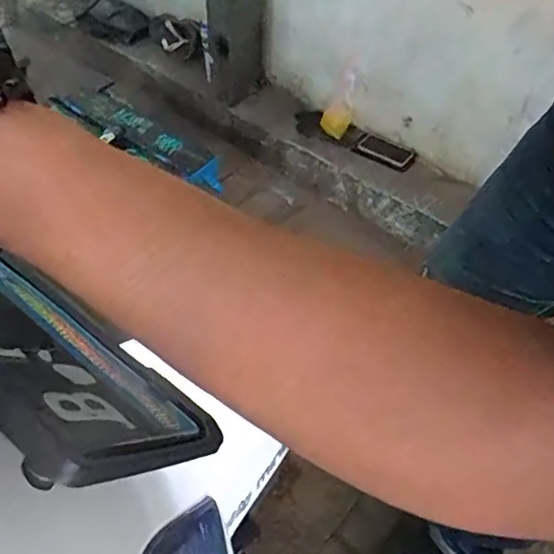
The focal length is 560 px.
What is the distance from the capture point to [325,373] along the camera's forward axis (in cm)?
17.2

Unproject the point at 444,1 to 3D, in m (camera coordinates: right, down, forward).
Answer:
(0.395, -0.649, 1.323)

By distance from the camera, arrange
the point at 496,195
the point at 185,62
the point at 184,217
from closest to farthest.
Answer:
1. the point at 184,217
2. the point at 496,195
3. the point at 185,62

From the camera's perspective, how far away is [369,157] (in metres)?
1.632

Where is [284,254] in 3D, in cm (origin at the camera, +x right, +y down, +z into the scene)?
(0.2, -0.7, 17.2)

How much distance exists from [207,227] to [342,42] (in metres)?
1.550

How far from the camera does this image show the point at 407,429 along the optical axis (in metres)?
0.169

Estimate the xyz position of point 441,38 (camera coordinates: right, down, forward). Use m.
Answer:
(0.405, -0.589, 1.385)

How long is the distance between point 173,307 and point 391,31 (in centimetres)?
148.3

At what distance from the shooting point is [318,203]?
1.627 metres

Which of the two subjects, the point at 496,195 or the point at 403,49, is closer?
the point at 496,195

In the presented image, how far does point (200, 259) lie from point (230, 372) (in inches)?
1.43

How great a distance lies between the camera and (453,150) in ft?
4.868

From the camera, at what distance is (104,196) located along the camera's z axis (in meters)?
0.159

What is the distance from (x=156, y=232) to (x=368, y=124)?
62.24 inches

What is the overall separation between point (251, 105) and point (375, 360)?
172.4cm

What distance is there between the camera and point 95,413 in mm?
234

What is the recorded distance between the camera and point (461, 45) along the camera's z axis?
135.6 cm

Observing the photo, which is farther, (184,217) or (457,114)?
(457,114)

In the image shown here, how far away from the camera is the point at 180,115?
72.61 inches

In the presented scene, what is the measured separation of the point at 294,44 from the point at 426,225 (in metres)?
0.675

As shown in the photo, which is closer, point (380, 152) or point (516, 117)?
point (516, 117)

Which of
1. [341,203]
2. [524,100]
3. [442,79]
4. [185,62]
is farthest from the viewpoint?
[185,62]
